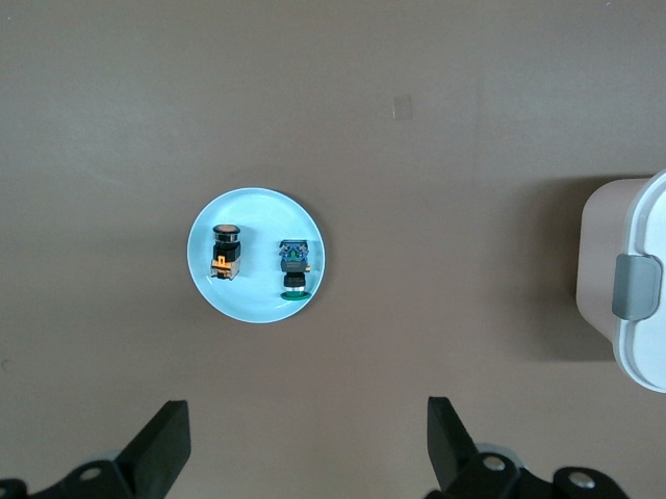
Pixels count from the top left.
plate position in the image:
(x=255, y=301)
